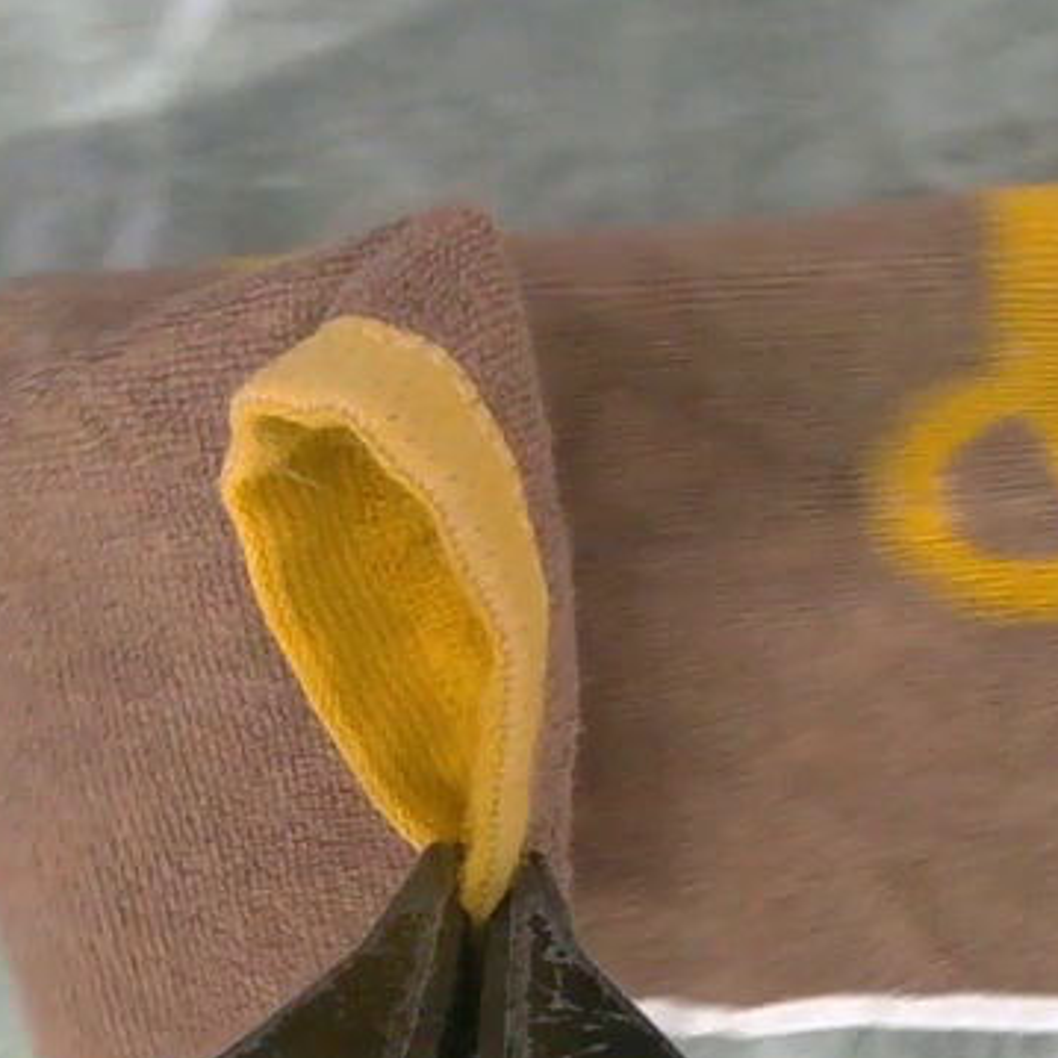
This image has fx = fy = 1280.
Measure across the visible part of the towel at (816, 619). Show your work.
Actual size ≈ 12.5 cm
Edge pixels: (811, 218), (822, 1019)
Size in pixels = √((822 − 811)² + (1019 − 218)²) = 801 px
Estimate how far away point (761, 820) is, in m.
0.197
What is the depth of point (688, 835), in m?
0.198
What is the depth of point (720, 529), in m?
0.180
